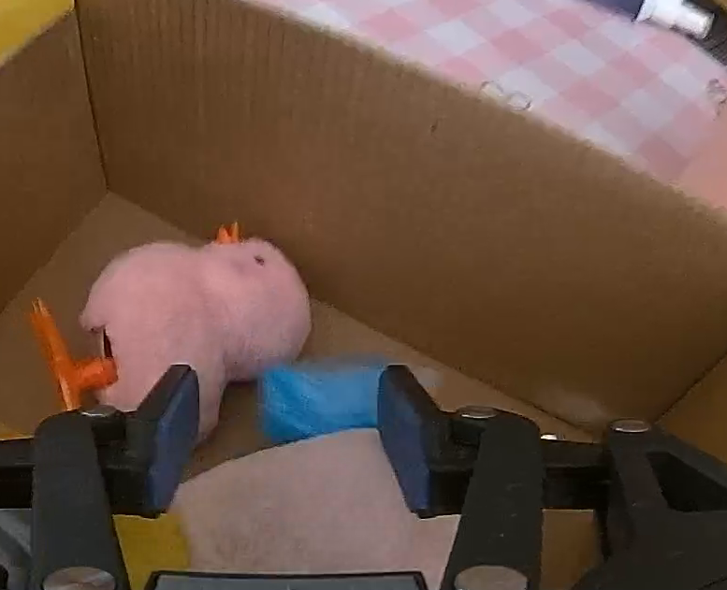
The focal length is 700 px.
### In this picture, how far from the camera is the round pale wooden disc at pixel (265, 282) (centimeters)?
I'd need a view that shows the round pale wooden disc, and this one doesn't.

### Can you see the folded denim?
no

